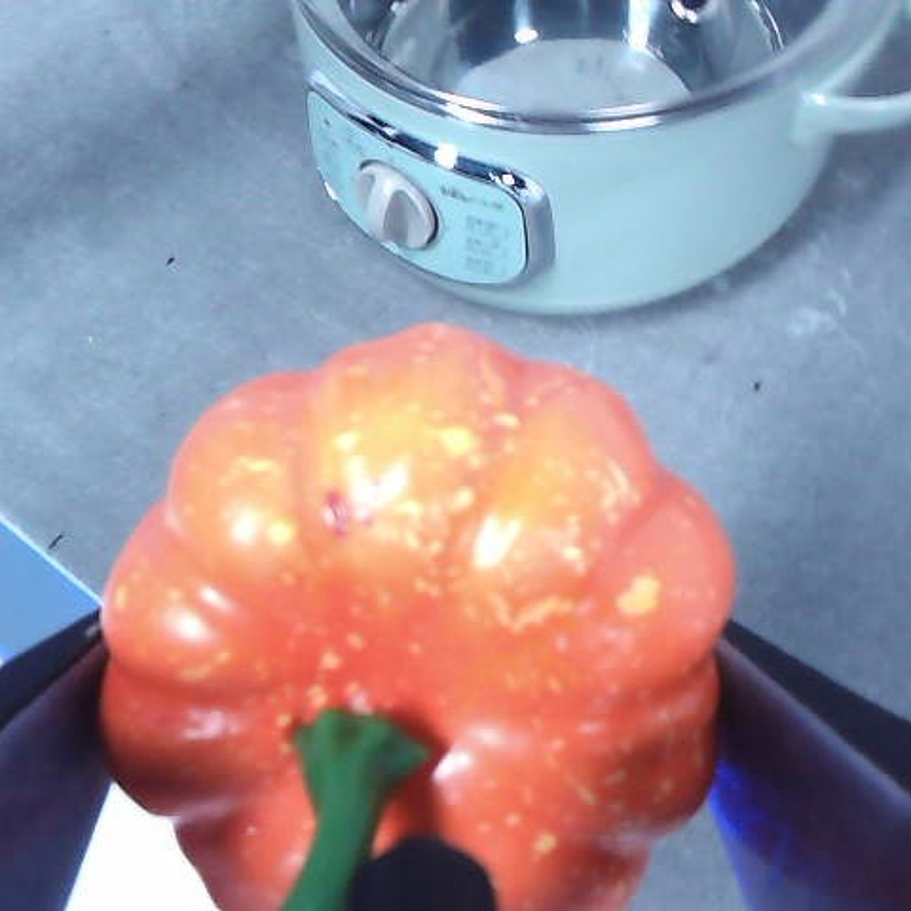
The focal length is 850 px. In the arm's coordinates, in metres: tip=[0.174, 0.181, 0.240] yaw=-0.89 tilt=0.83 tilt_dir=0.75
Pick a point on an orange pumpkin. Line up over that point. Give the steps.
Orange pumpkin: at (422, 608)
Going straight down, the gripper lands at: (407, 618)
Gap right in the image: about 0.005 m
Gap up in the image: about -0.010 m
Image right, in the arm's axes = (cos(yaw), sin(yaw)) = (cos(-0.89), sin(-0.89)) = (0.629, -0.777)
Image up, in the arm's axes = (-sin(yaw), cos(yaw)) = (0.777, 0.629)
Move = gap right * image right + gap up * image up = 0.005 * (0.629, -0.777) + (-0.010) * (0.777, 0.629) = (-0.005, -0.010) m
New position = tip + move = (0.174, 0.181) + (-0.005, -0.010) = (0.169, 0.171) m
Length of the move = sqrt((-0.005)^2 + (-0.010)^2) = 0.011 m
Lined up before moving (within 0.02 m)? 0.011 < 0.02, so yes
